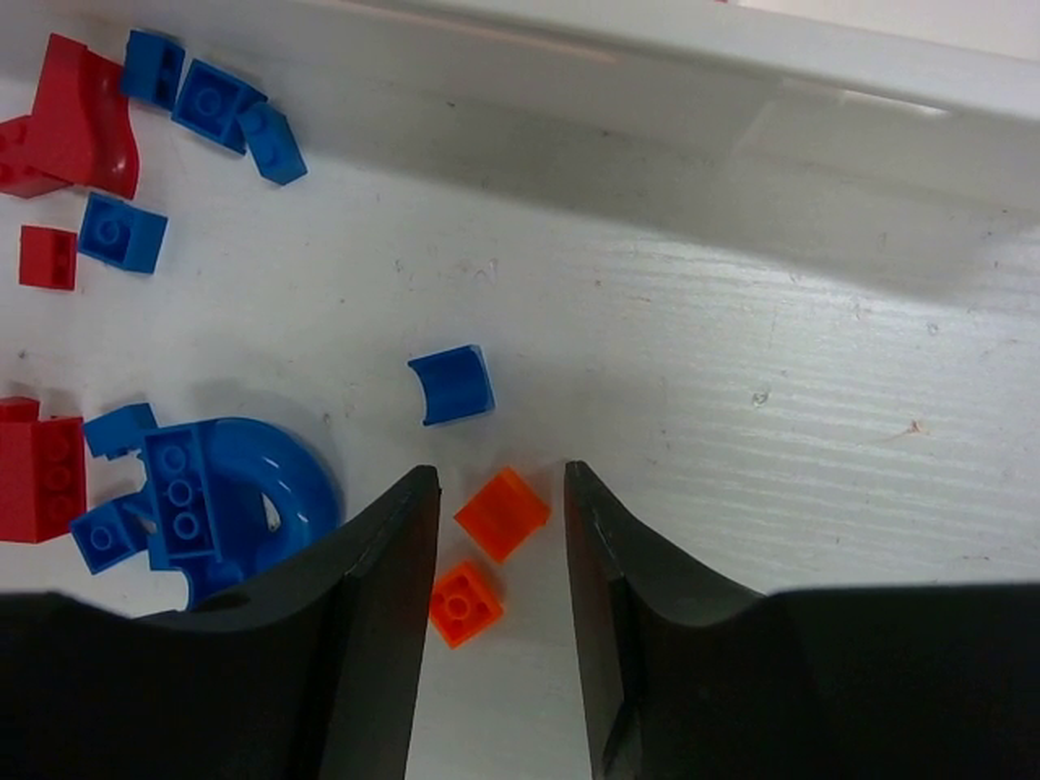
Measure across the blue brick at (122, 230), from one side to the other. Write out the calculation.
Actual span ≈ 1.6 cm
Edges: (111, 264), (131, 205)
Span in the image = √((131 - 111)² + (264 - 205)²) = 62 px
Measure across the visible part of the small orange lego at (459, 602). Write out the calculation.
Actual span ≈ 1.6 cm
Edges: (443, 577), (479, 633)
Span in the image = √((479 - 443)² + (633 - 577)²) = 67 px
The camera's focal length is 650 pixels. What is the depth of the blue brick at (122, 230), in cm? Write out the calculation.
Distance from the camera = focal length × actual span / span in the image = 650 × 1.6 / 62 = 16.8 cm
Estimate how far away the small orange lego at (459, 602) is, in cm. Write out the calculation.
Distance from the camera = focal length × actual span / span in the image = 650 × 1.6 / 67 = 15.5 cm
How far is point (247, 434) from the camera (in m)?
0.15
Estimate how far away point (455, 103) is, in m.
0.15
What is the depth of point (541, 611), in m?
0.16
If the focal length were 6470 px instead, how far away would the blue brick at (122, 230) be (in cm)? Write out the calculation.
Distance from the camera = focal length × actual span / span in the image = 6470 × 1.6 / 62 = 167.0 cm
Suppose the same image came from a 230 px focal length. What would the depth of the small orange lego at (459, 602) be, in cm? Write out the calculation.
Distance from the camera = focal length × actual span / span in the image = 230 × 1.6 / 67 = 5.5 cm
